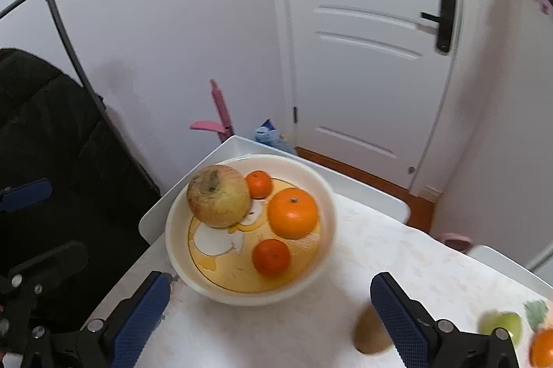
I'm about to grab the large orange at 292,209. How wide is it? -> 52 mm
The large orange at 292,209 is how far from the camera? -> 235 mm
